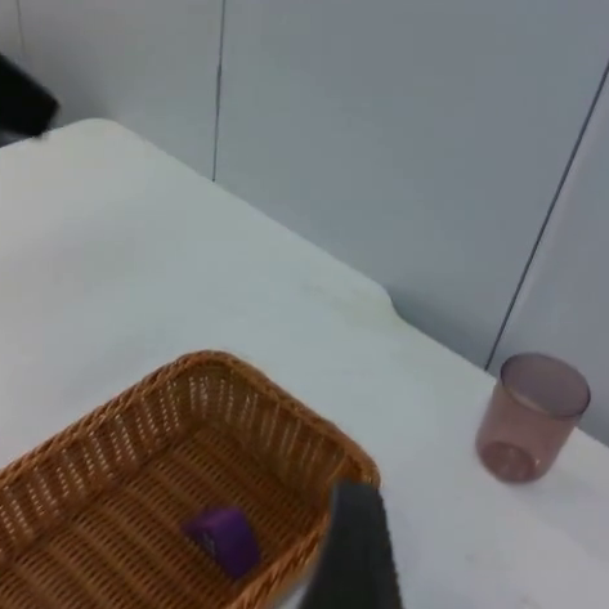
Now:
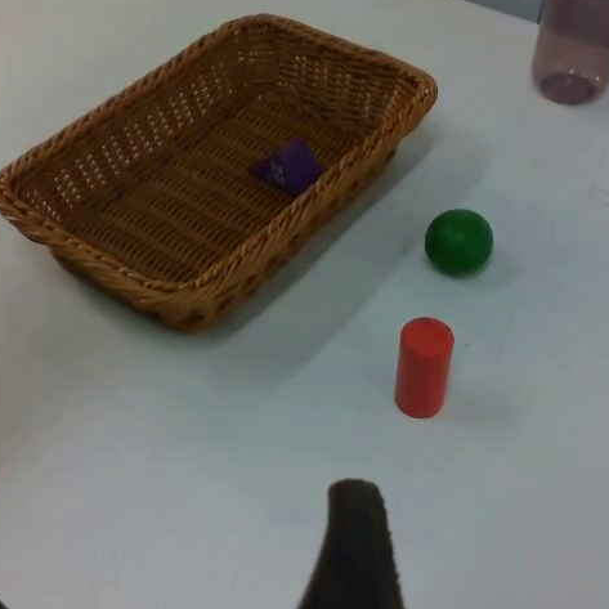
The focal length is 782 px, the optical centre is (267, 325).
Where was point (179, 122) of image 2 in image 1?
[118, 457]
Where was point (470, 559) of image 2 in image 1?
out of view
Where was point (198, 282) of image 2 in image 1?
out of view
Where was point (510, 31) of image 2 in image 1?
[458, 376]
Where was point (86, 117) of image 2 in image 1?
[19, 463]
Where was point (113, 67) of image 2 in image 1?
[64, 361]
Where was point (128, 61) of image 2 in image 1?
[80, 355]
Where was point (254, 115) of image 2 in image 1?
[196, 448]
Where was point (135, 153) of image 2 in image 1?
[65, 493]
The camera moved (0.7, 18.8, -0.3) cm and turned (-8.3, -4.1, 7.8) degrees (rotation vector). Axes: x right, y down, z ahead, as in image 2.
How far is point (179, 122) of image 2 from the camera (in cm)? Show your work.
In image 1: (118, 457)
Lens distortion: small
Without the rotation = (118, 457) rotated by (8.3, 4.1, -7.8) degrees = (188, 357)
Shift in y = 357 − 122 = 235 px
Pixels from centre = 357 − 325 = 32 px
Depth = (focal length × move down − pixels from centre × move ahead) ÷ shift = (782 × 18.8 − 32 × (-0.3)) ÷ 235 = (14701.6 − (-9.6)) ÷ 235 = 14711.2 ÷ 235 = 62.6 cm
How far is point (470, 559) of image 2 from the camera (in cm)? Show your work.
In image 1: out of view, so can't triangulate
Depth ≈ 40.5 cm
